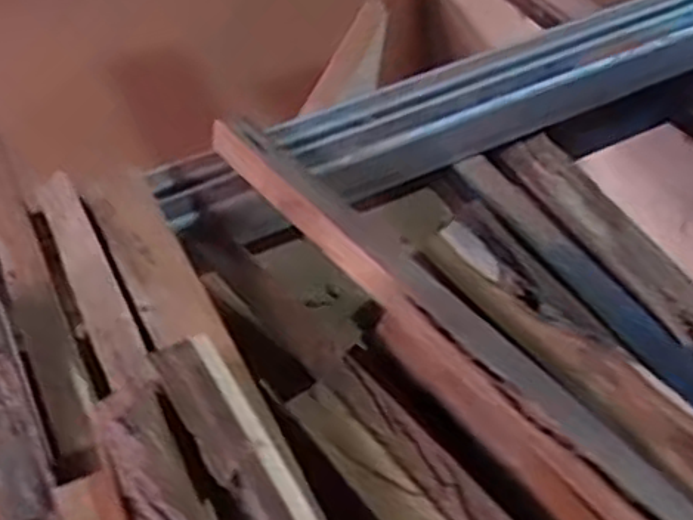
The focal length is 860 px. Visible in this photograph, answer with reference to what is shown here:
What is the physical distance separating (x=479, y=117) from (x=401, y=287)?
0.309 m

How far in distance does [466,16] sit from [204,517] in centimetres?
149.5

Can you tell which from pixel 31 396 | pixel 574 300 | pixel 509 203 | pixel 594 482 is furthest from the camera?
pixel 509 203

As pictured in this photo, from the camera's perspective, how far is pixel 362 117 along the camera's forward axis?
3.126 ft

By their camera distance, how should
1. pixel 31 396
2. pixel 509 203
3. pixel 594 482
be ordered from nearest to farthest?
pixel 594 482
pixel 31 396
pixel 509 203

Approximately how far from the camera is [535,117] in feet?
3.177

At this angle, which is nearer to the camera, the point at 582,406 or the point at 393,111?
the point at 582,406

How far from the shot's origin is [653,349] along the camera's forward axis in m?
0.705

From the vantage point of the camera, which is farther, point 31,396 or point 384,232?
point 384,232

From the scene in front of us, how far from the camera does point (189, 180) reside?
0.899m

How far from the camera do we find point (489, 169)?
938 millimetres

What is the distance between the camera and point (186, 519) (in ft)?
1.804

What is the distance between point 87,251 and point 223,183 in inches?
5.96

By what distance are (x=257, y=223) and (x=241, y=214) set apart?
1.8cm

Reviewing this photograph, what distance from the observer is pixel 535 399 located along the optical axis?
628mm

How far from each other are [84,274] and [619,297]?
18.84 inches

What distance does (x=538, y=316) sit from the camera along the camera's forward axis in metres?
0.721

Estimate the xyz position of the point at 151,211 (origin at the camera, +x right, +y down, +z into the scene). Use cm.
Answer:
(-17.7, -4.4, 81.8)

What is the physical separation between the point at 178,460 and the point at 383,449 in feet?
0.497

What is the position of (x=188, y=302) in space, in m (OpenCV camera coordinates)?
(-0.130, 0.035, 0.737)

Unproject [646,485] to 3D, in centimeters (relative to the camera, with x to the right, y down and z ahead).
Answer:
(20.6, 15.6, 57.2)

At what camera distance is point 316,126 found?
0.947m

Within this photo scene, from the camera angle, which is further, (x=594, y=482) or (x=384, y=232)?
(x=384, y=232)
